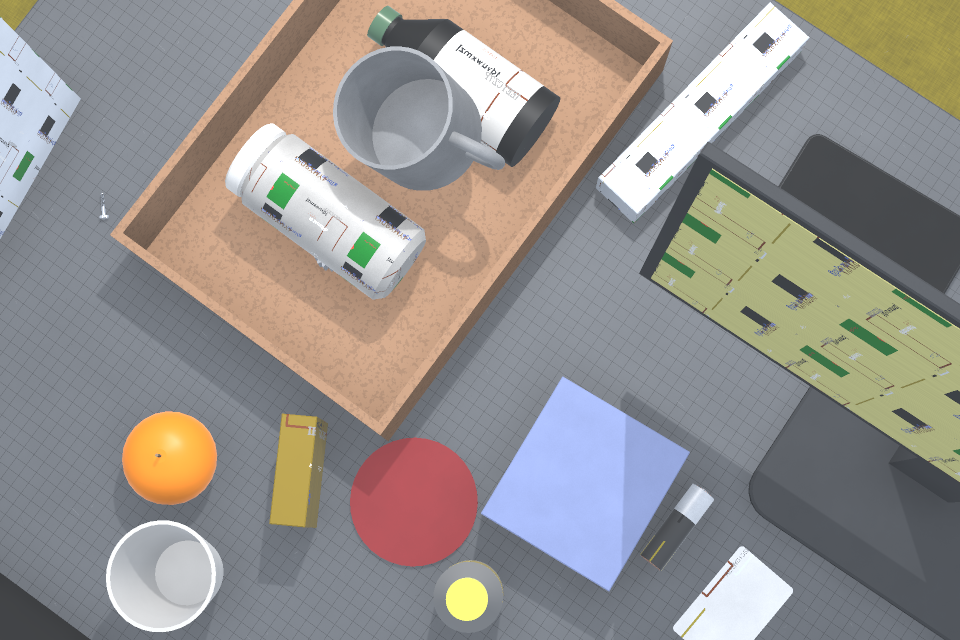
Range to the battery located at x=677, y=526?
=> 1141 mm
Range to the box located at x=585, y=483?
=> 1109 mm
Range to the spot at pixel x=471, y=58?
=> 1149 mm
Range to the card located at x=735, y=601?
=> 1152 mm
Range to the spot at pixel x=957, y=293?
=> 1184 mm
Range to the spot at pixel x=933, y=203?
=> 1187 mm
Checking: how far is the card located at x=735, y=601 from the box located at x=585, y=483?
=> 161 mm
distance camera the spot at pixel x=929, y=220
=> 1185 mm
